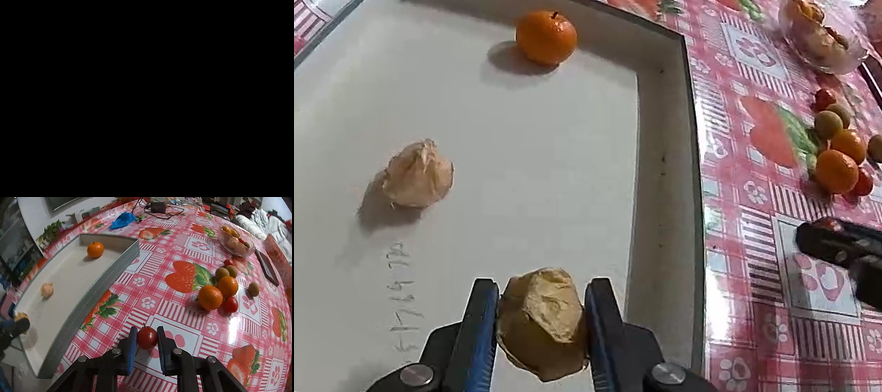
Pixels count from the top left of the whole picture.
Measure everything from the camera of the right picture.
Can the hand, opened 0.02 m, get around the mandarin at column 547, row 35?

No.

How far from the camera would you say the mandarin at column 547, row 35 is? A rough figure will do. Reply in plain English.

Around 0.25 m.

